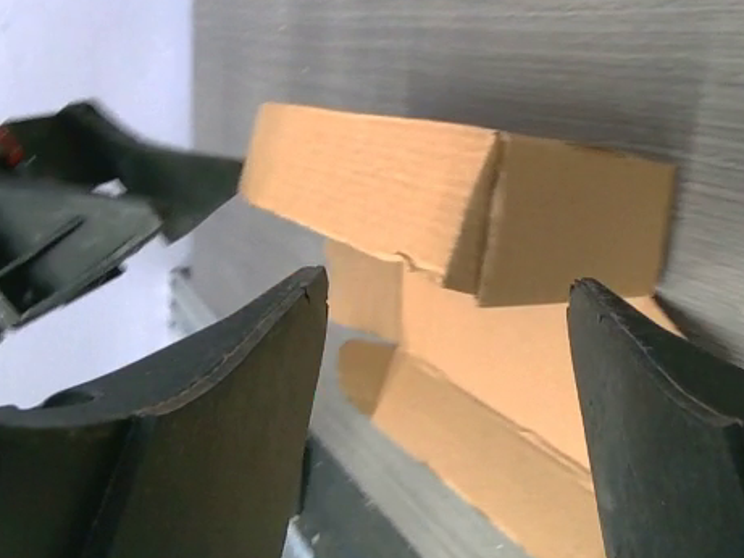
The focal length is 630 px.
Hey, are your fingertips off to the left of the cardboard near [507, 216]? (Y/N) Y
Toward the cardboard near [507, 216]: does the box near [467, 384] go closer to the camera or farther from the camera? closer
To place the cardboard near [507, 216] at the box near [467, 384], would a person move it down or up in the picture? down
